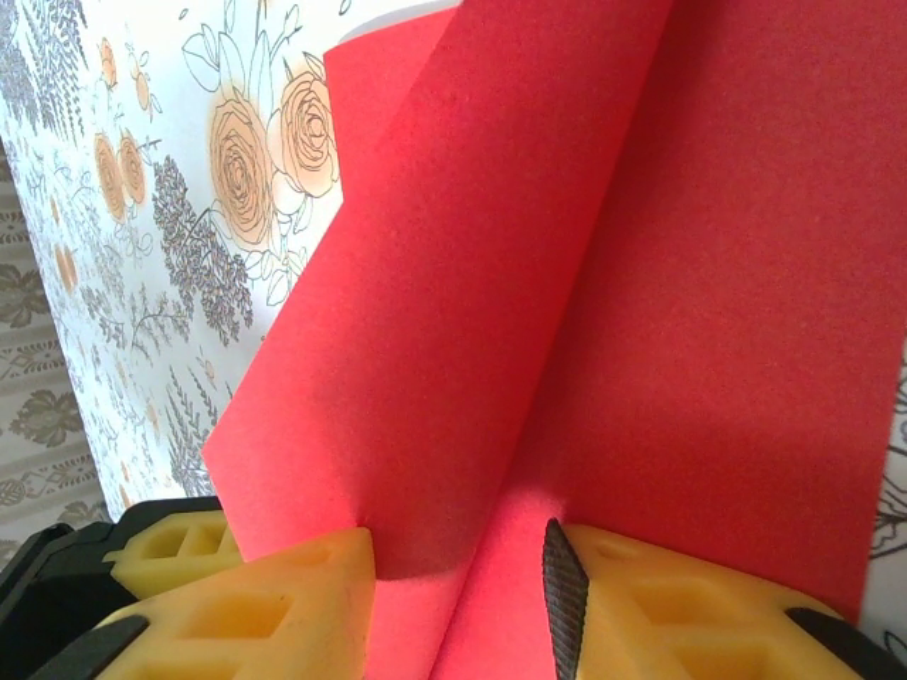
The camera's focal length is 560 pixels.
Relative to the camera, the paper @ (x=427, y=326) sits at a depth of 7.7 cm.
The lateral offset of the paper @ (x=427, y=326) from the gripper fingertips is 0.5 cm to the left.
